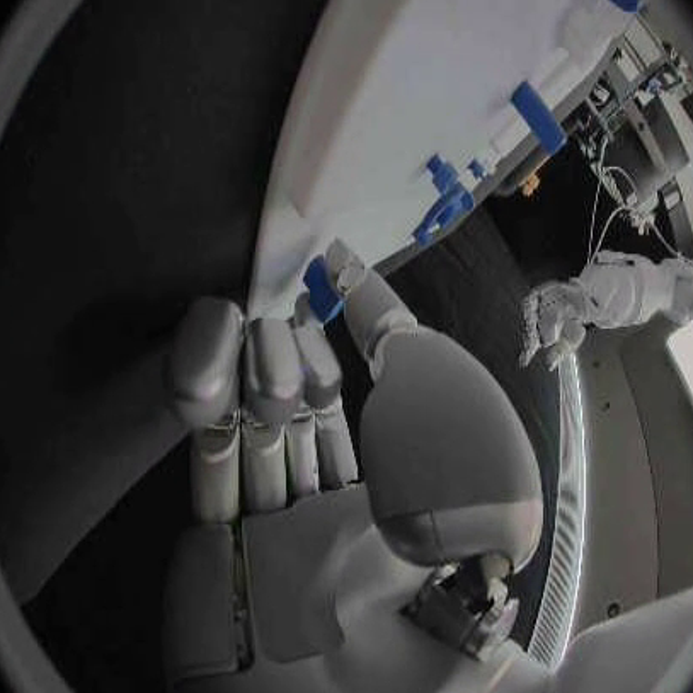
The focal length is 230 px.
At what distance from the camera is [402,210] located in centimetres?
15.2

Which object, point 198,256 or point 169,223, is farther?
point 198,256

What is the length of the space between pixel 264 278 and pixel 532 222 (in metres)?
2.867

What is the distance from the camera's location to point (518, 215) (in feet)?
6.382

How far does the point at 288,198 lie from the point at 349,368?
0.659 metres

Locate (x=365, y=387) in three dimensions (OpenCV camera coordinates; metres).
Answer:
(0.059, 0.103, 0.721)

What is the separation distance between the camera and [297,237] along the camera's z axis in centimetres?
10.3

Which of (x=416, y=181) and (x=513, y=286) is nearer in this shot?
(x=416, y=181)

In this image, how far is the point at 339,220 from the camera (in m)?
0.114

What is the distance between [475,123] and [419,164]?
1.67 inches

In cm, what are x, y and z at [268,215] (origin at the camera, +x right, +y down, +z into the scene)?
(-3.0, -3.9, 7.8)

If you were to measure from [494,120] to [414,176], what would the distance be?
0.232 ft

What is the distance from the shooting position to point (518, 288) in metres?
1.834

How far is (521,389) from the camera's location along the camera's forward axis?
1229mm

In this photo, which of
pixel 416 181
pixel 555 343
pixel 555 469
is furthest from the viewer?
pixel 555 469

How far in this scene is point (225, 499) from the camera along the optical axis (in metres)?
0.075

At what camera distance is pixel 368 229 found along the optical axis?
149 millimetres

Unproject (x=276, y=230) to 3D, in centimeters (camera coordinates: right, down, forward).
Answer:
(-2.9, -3.8, 8.8)

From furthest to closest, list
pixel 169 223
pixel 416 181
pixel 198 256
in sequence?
pixel 416 181 → pixel 198 256 → pixel 169 223

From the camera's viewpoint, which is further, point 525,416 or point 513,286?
point 513,286

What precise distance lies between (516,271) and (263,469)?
275.3 centimetres

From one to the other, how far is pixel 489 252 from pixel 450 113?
2.228 metres

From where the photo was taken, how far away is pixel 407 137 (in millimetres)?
69
